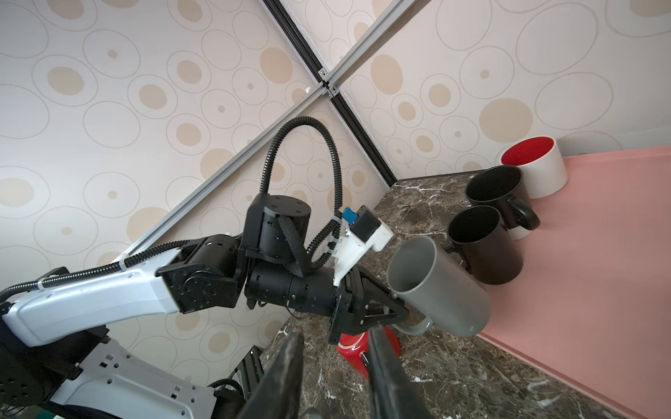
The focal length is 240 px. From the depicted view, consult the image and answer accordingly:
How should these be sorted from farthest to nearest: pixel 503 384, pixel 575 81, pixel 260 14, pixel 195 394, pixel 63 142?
pixel 260 14, pixel 63 142, pixel 575 81, pixel 195 394, pixel 503 384

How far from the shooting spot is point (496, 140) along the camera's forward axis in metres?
0.57

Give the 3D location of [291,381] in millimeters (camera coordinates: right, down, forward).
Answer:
(-14, 52, 75)

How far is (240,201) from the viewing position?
70.1 centimetres

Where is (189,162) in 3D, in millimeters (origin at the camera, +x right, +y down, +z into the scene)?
(-398, -114, 641)

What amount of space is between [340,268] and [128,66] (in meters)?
0.71

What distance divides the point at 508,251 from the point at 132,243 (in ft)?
2.64

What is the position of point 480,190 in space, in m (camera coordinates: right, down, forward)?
(0.270, -0.030, 0.437)

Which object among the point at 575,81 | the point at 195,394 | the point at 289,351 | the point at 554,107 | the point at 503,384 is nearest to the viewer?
the point at 289,351

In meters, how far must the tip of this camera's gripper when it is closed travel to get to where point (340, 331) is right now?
0.19

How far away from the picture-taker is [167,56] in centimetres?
61.5

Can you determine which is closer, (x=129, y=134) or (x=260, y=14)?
(x=129, y=134)

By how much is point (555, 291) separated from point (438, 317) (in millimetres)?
184

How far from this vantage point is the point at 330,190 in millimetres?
844

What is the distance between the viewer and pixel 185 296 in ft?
0.82

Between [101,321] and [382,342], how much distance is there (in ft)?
1.08

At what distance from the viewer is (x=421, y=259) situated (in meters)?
0.34

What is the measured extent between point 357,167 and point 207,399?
73.7 cm

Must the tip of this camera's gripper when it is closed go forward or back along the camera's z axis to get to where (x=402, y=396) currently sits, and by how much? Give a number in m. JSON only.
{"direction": "back", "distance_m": 0.034}

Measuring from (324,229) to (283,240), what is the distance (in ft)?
0.16

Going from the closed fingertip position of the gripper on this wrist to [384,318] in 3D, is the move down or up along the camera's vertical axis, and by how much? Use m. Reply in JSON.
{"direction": "down", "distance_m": 0.083}

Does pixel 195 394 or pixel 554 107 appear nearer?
pixel 195 394

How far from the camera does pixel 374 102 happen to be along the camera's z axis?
75.3 centimetres

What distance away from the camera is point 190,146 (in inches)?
25.24

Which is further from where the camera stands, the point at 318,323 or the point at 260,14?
the point at 260,14

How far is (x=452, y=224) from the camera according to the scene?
0.41 metres

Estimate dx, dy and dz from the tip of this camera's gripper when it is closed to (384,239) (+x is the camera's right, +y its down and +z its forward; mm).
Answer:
(59, -15, 182)
